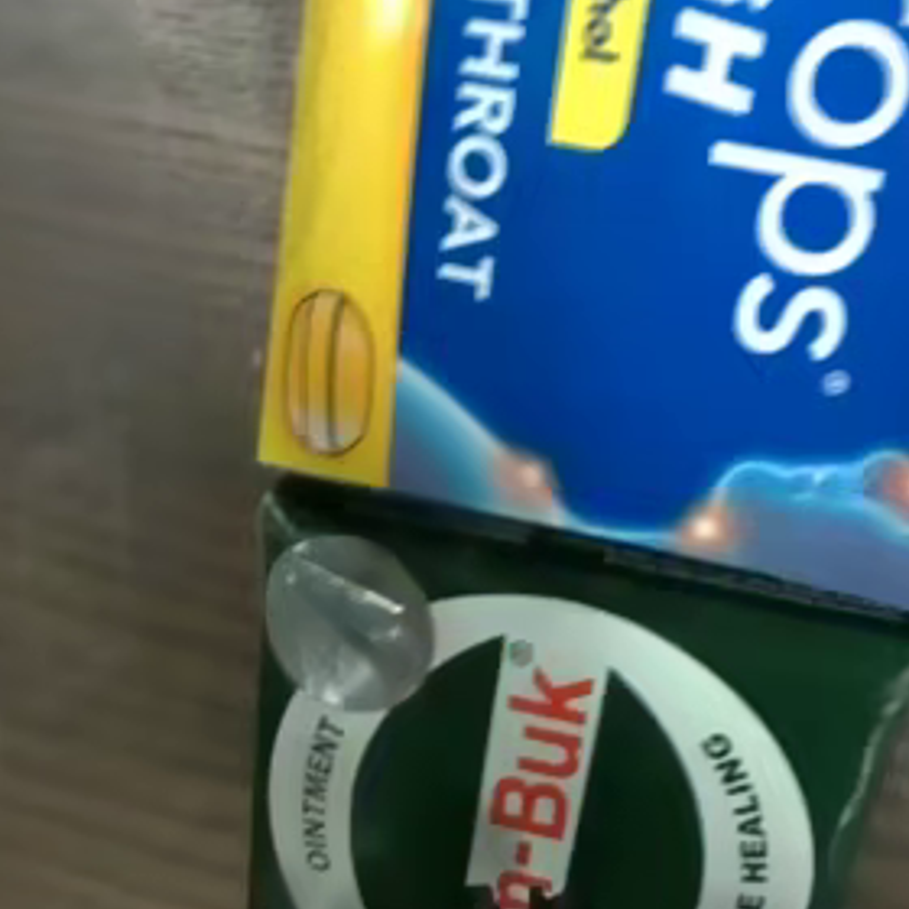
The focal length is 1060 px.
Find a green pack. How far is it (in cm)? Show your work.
Position in the image: (628, 758)
Opposite edges: (260, 741), (845, 876)
Size in pixels = √((845 − 260)² + (876 − 741)²) = 600 px
True size ≈ 5.8 cm
Distance from the camera = focal length × true size / size in pixels = 1060 × 5.8 / 600 = 10.2 cm
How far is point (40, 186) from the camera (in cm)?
12.2
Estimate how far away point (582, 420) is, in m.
0.09
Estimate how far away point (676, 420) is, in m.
0.08
